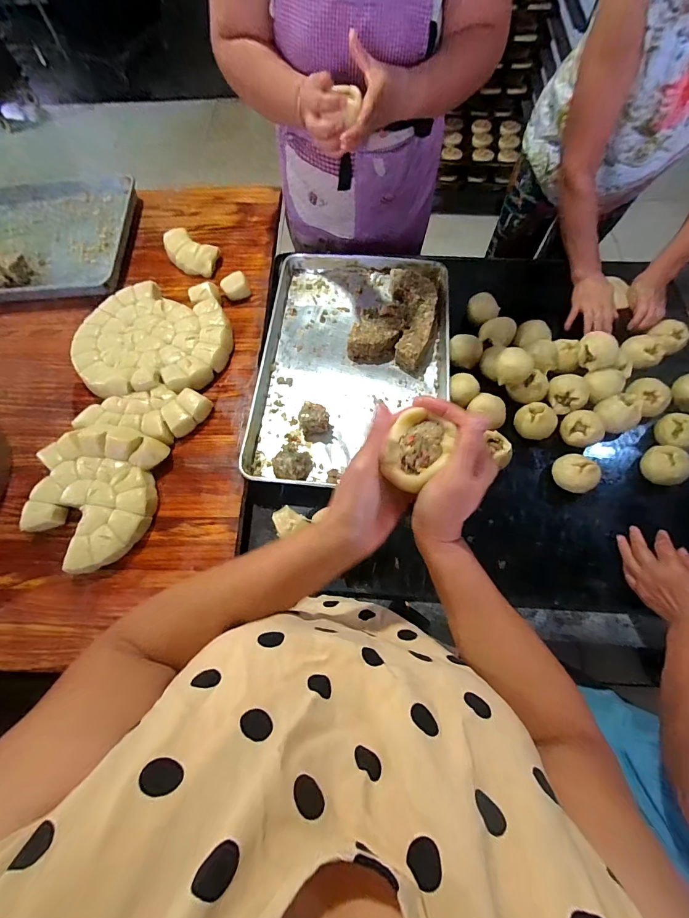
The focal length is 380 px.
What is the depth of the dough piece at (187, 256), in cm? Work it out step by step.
Edge pixels: (162, 238), (215, 268)
Physical size ≈ 15.3 cm
Size in pixels = √((215 − 162)² + (268 − 238)²) = 61 px
Depth = focal length × physical size ÷ size in pixels = 380 × 15.3 ÷ 61 = 95.3 cm
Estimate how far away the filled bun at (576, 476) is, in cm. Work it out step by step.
Edge pixels: (551, 474), (601, 474)
Physical size ≈ 9.6 cm
Size in pixels = 601 − 551 = 50 px
Depth = focal length × physical size ÷ size in pixels = 380 × 9.6 ÷ 50 = 73.0 cm
